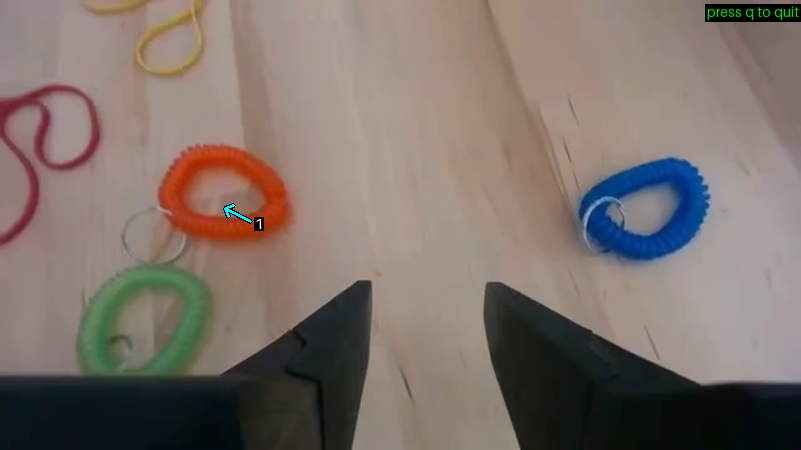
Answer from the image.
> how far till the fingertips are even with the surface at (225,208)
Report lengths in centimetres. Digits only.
7.8
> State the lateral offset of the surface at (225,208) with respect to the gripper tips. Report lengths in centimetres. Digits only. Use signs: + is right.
-8.8
